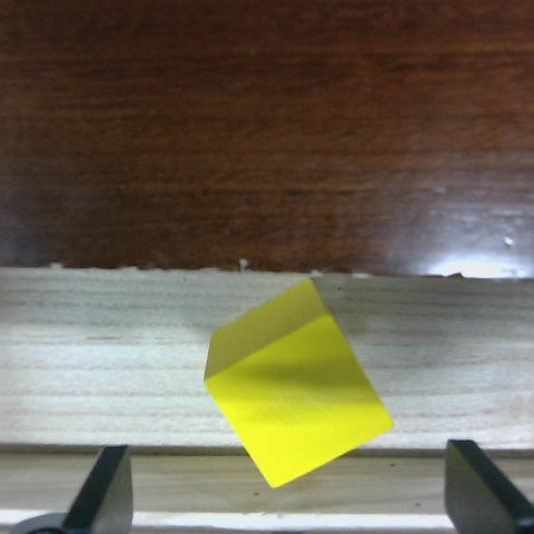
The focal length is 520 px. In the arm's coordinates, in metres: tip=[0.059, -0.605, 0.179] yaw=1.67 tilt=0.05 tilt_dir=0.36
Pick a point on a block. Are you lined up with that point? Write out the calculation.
Block: pixel (297, 395)
Where the gripper would land: (279, 424)
Gap right in the image ≈ 0.006 m
Gap up in the image ≈ 0.010 m
Image right, in the arm's axes = (cos(yaw), sin(yaw)) = (cos(1.67), sin(1.67)) = (-0.099, 0.995)
Image up, in the arm's axes = (-sin(yaw), cos(yaw)) = (-0.995, -0.099)
Move = gap right · image right + gap up · image up = 0.006 · (-0.099, 0.995) + 0.010 · (-0.995, -0.099) = (-0.011, 0.005) m
Target = tip + move = (0.059, -0.605) + (-0.011, 0.005) = (0.048, -0.600) m
Distance to move = √((-0.011)² + 0.005²) = 0.012 m
Lined up (within 0.02 m)? 0.012 < 0.02, so yes
